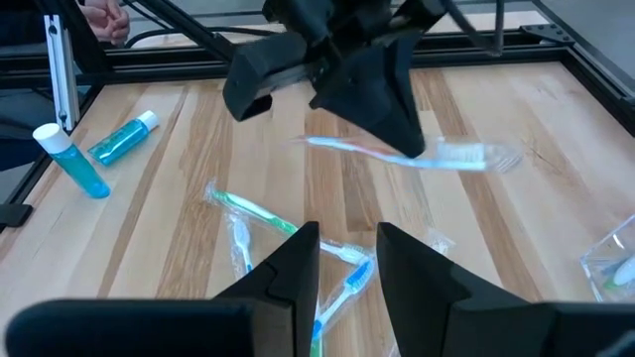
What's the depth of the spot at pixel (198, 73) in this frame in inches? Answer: The depth is 19.7 in.
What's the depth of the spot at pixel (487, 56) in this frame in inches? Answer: The depth is 19.3 in.
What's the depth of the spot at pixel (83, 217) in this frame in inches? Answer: The depth is 13.5 in.
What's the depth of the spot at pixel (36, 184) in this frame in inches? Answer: The depth is 14.8 in.
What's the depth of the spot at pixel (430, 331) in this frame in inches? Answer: The depth is 2.6 in.
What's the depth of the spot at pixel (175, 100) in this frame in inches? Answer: The depth is 18.6 in.
